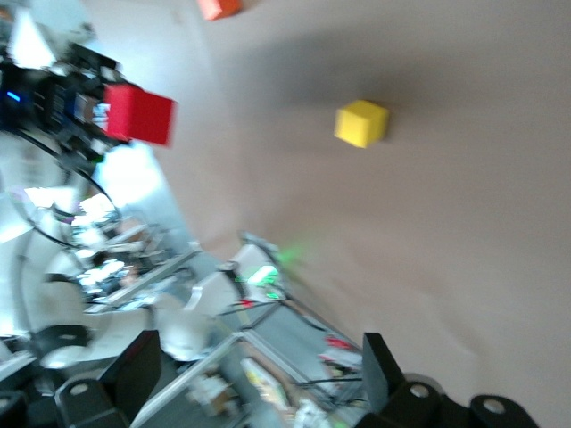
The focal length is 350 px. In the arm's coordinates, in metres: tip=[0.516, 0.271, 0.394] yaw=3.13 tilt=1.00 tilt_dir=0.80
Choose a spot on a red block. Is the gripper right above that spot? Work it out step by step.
Red block: pixel (139, 115)
Spot straight below the gripper: (552, 88)
Offset right in the image ≈ -0.258 m
Offset up in the image ≈ -0.005 m
Image right, in the arm's axes = (cos(yaw), sin(yaw)) = (cos(3.13), sin(3.13)) = (-1.000, 0.012)
Image up, in the arm's axes = (-sin(yaw), cos(yaw)) = (-0.012, -1.000)
Move = offset right × image right + offset up × image up = -0.258 × (-1.000, 0.012) + (-0.005) × (-0.012, -1.000) = (0.258, 0.002) m
Target = tip + move = (0.516, 0.271) + (0.258, 0.002) = (0.774, 0.273) m
Length of the move = √(0.258² + 0.002²) = 0.258 m
Lined up (within 0.02 m)? 0.258 ≥ 0.02, so no
